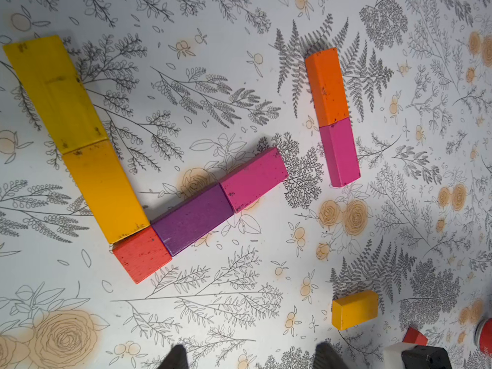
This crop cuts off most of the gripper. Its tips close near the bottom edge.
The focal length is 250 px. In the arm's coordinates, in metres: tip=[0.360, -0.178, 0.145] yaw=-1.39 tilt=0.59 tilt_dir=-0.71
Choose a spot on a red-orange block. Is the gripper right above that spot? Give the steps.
Red-orange block: at (141, 252)
Going straight down, the gripper lands at: (179, 264)
Offset right in the picture ≈ -0.030 m
Offset up in the picture ≈ 0.017 m
Picture right, in the arm's axes = (cos(yaw), sin(yaw)) = (cos(-1.39), sin(-1.39)) = (0.180, -0.984)
Picture up, in the arm's axes = (-sin(yaw), cos(yaw)) = (0.984, 0.180)
Move = offset right × picture right + offset up × picture up = -0.030 × (0.180, -0.984) + 0.017 × (0.984, 0.180) = (0.011, 0.033) m
Goal = tip + move = (0.360, -0.178) + (0.011, 0.033) = (0.371, -0.145) m
Length of the move = √(0.011² + 0.033²) = 0.035 m
Lined up (within 0.02 m)? 0.035 ≥ 0.02, so no
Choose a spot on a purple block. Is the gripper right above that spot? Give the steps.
Purple block: at (204, 211)
Going straight down, the gripper lands at: (179, 264)
Offset right in the picture ≈ 0.018 m
Offset up in the picture ≈ 0.042 m
Picture right, in the arm's axes = (cos(yaw), sin(yaw)) = (cos(-1.39), sin(-1.39)) = (0.180, -0.984)
Picture up, in the arm's axes = (-sin(yaw), cos(yaw)) = (0.984, 0.180)
Move = offset right × picture right + offset up × picture up = 0.018 × (0.180, -0.984) + 0.042 × (0.984, 0.180) = (0.045, -0.010) m
Goal = tip + move = (0.360, -0.178) + (0.045, -0.010) = (0.405, -0.188) m
Length of the move = √(0.045² + (-0.010)²) = 0.046 m
Lined up (within 0.02 m)? 0.046 ≥ 0.02, so no
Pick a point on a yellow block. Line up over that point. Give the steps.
Yellow block: at (39, 58)
Going straight down, the gripper lands at: (179, 264)
Offset right in the picture ≈ -0.079 m
Offset up in the picture ≈ 0.130 m
Picture right, in the arm's axes = (cos(yaw), sin(yaw)) = (cos(-1.39), sin(-1.39)) = (0.180, -0.984)
Picture up, in the arm's axes = (-sin(yaw), cos(yaw)) = (0.984, 0.180)
Move = offset right × picture right + offset up × picture up = -0.079 × (0.180, -0.984) + 0.130 × (0.984, 0.180) = (0.114, 0.101) m
Goal = tip + move = (0.360, -0.178) + (0.114, 0.101) = (0.474, -0.077) m
Length of the move = √(0.114² + 0.101²) = 0.152 m
Lined up before the move (within 0.02 m)? 0.152 ≥ 0.02, so no
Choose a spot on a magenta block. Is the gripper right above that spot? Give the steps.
Magenta block: at (262, 173)
Going straight down, the gripper lands at: (179, 264)
Offset right in the picture ≈ 0.069 m
Offset up in the picture ≈ 0.071 m
Picture right, in the arm's axes = (cos(yaw), sin(yaw)) = (cos(-1.39), sin(-1.39)) = (0.180, -0.984)
Picture up, in the arm's axes = (-sin(yaw), cos(yaw)) = (0.984, 0.180)
Move = offset right × picture right + offset up × picture up = 0.069 × (0.180, -0.984) + 0.071 × (0.984, 0.180) = (0.082, -0.055) m
Goal = tip + move = (0.360, -0.178) + (0.082, -0.055) = (0.442, -0.233) m
Length of the move = √(0.082² + (-0.055)²) = 0.099 m
Lined up (within 0.02 m)? 0.099 ≥ 0.02, so no
